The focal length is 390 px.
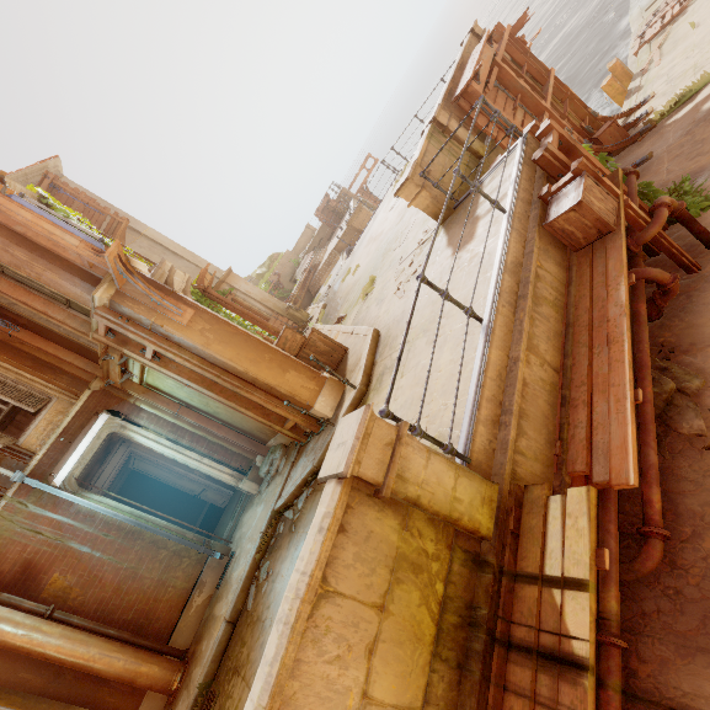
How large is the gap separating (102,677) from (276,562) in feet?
12.5

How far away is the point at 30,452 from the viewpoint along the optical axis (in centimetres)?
807

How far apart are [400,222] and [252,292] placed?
30.6ft

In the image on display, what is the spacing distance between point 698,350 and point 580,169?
276 centimetres

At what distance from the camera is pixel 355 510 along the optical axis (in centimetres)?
296

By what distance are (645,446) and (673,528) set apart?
2.70 feet

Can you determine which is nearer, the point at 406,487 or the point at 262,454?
the point at 406,487

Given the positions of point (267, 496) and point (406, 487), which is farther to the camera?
point (267, 496)

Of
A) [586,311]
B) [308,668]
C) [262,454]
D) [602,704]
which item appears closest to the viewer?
[308,668]

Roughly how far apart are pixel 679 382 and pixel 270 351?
20.2ft

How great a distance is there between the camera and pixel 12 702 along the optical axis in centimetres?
643

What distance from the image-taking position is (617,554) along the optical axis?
3694 mm

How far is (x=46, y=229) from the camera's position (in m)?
5.83

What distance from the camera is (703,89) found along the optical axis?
381 inches

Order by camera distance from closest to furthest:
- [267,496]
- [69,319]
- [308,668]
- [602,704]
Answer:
[308,668] → [602,704] → [69,319] → [267,496]

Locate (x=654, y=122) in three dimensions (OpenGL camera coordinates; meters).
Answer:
(7.77, 6.03, -10.52)

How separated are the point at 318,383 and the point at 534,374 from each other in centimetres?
430

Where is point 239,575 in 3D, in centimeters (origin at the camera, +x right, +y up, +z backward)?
(-224, -426, -746)

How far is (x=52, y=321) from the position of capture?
339 inches

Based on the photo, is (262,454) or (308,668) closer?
(308,668)

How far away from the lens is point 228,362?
7.14 m

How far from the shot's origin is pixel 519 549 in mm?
3289

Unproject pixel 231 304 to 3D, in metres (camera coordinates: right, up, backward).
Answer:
(-3.92, 1.59, -12.54)
